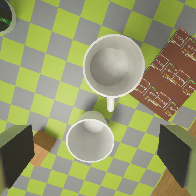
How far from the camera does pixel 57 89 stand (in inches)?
12.21

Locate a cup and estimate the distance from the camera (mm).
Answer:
(90, 138), 314 mm

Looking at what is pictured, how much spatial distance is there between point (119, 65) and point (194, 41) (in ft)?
0.523

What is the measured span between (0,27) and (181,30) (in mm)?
358

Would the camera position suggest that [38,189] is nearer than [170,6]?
No

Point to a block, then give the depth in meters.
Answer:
(41, 147), 0.289 meters

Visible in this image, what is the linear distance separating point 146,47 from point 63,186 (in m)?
0.424

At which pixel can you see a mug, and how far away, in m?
[113, 66], 0.293 m

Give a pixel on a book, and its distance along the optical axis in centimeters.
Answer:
(169, 76), 29.1 centimeters

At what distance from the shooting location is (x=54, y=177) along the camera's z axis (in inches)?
14.39

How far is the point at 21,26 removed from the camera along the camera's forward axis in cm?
28.1

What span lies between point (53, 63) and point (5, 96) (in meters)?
0.142

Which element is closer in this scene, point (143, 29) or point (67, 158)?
point (143, 29)

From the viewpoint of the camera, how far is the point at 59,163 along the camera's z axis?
35.6 cm

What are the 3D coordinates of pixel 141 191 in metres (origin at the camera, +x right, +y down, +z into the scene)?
(0.124, 0.264, 0.373)

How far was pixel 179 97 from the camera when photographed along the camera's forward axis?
11.85 inches

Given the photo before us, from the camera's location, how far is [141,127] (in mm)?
329

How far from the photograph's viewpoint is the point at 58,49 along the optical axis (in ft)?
0.952

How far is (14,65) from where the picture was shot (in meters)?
0.299

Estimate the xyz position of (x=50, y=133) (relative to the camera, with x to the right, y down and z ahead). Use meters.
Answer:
(-0.122, 0.090, 0.336)

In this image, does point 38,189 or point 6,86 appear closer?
point 6,86
